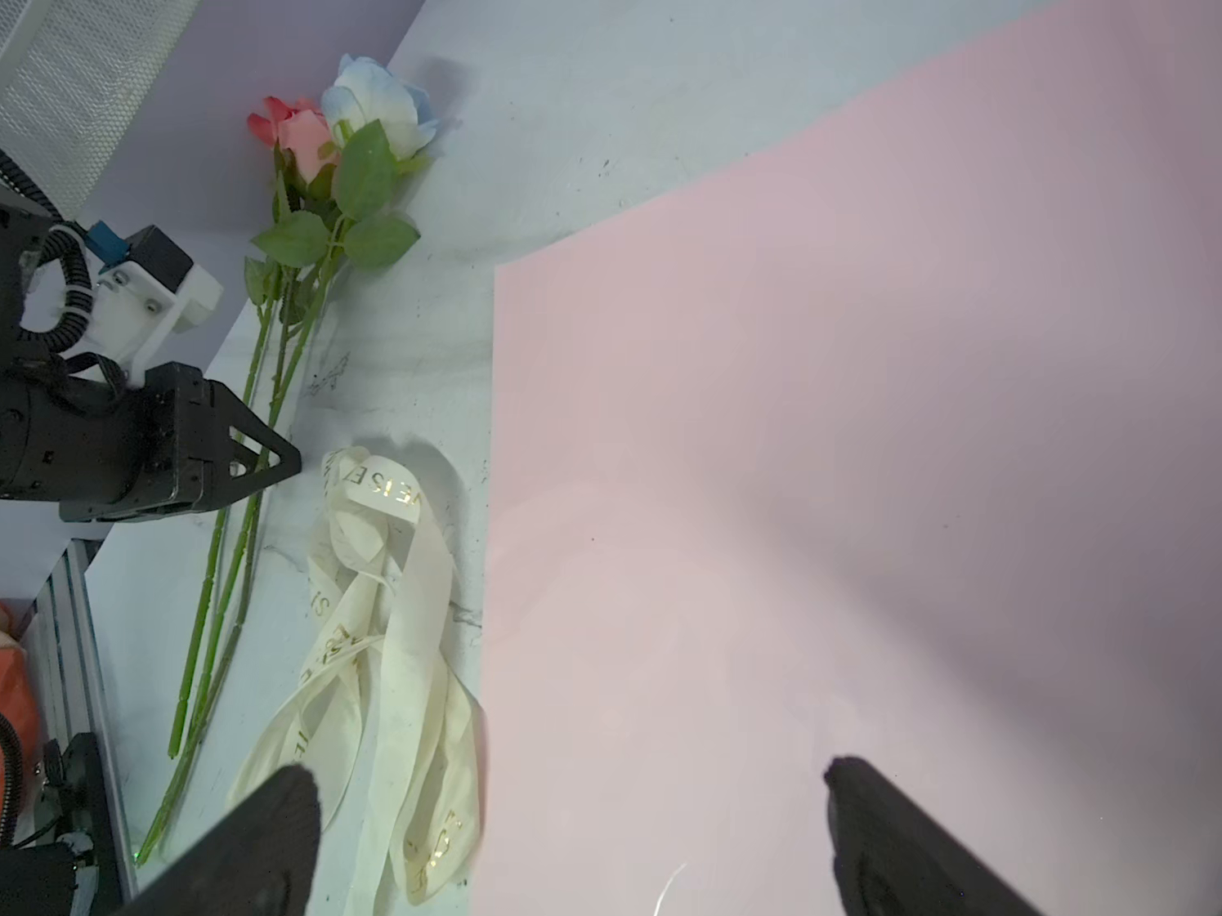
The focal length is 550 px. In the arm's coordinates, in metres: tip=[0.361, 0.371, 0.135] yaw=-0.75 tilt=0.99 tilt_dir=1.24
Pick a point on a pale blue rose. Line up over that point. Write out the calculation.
Pale blue rose: at (381, 109)
Where the gripper would land: (734, 756)
Error right in the image ≈ -0.156 m
Error up in the image ≈ 0.333 m
Image right, in the arm's axes = (cos(yaw), sin(yaw)) = (cos(-0.75), sin(-0.75)) = (0.732, -0.682)
Image up, in the arm's axes = (-sin(yaw), cos(yaw)) = (0.682, 0.732)
Move = error right × image right + error up × image up = -0.156 × (0.732, -0.682) + 0.333 × (0.682, 0.732) = (0.113, 0.350) m
Target = tip + move = (0.361, 0.371) + (0.113, 0.350) = (0.474, 0.721) m
Distance to move = √(0.113² + 0.350²) = 0.368 m
Lined up before moving (within 0.02 m)? 0.368 ≥ 0.02, so no
